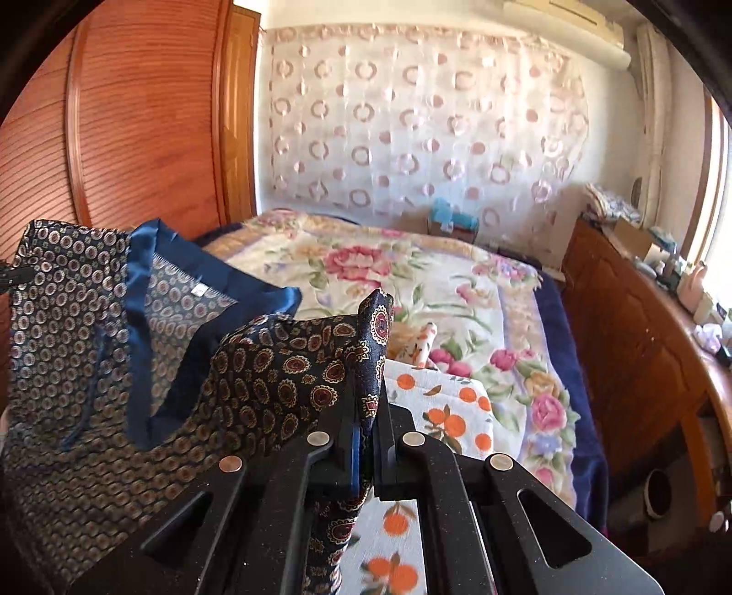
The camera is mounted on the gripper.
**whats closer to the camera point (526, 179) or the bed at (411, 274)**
The bed at (411, 274)

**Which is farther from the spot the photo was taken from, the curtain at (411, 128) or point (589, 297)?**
The curtain at (411, 128)

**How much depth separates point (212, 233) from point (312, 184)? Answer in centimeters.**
About 81 cm

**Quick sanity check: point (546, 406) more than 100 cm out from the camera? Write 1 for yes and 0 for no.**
0

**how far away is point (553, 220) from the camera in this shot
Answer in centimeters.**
About 148 cm

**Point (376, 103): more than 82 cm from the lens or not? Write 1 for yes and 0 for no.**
1

